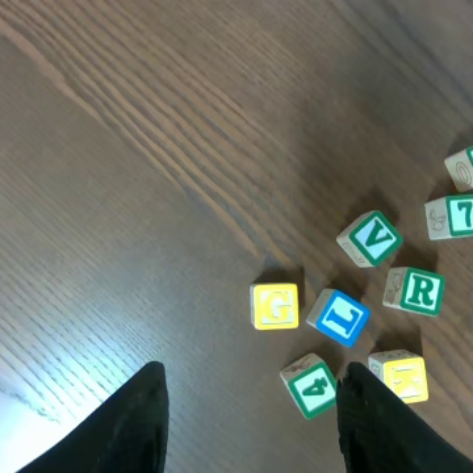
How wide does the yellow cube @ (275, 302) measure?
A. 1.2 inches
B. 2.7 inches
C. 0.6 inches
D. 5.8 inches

A

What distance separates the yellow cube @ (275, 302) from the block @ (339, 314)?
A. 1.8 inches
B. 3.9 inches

A

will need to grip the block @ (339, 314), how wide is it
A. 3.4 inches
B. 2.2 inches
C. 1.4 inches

C

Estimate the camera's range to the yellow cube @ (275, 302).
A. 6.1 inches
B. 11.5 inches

B

